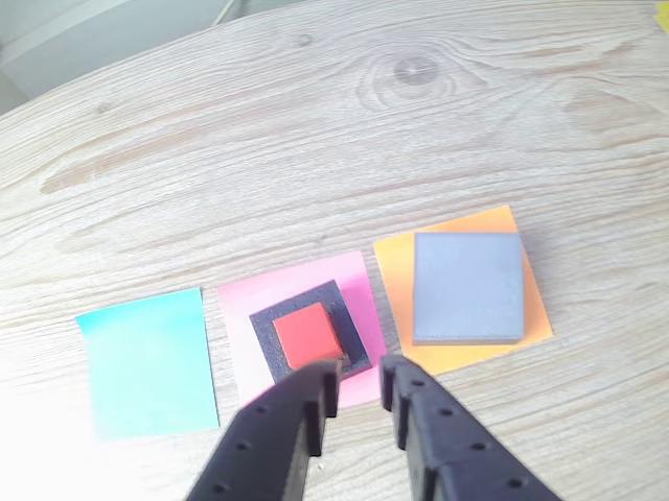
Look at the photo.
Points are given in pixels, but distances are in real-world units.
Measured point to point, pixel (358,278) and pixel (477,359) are 0.106 metres apart.
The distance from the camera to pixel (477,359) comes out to 0.314 metres.
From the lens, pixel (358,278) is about 0.349 metres away.
